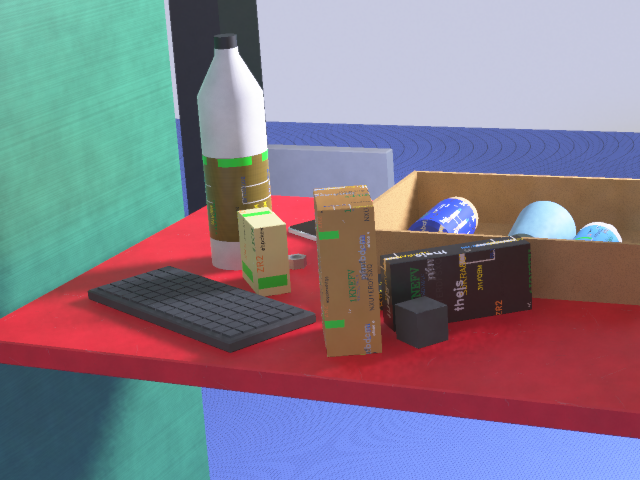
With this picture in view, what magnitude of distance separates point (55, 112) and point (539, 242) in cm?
74.3

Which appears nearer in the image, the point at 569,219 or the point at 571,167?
the point at 569,219

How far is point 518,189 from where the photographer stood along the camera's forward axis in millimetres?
2029

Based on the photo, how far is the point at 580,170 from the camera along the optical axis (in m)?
5.696

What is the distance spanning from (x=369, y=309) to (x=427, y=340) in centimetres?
7.9

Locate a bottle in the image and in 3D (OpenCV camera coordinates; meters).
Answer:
(232,149), at (-0.115, -0.119, 1.886)

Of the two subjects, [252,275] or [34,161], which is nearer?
[252,275]

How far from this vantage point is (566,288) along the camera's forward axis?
68.05 inches

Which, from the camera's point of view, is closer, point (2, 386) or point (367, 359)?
point (367, 359)

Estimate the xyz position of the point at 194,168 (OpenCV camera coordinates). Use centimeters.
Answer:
(-40.2, -22.9, 459.0)

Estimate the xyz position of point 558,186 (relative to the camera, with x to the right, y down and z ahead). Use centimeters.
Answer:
(33.4, -7.5, 200.4)

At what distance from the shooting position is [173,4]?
445.0 cm

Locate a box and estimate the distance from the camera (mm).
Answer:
[264, 251], 1803 mm

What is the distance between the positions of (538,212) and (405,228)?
0.910 feet

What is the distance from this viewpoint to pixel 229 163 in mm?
1892

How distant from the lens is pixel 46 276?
6.737 ft

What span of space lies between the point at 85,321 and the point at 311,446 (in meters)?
1.668

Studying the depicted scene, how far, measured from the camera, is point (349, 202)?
62.11 inches

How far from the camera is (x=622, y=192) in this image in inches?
77.58
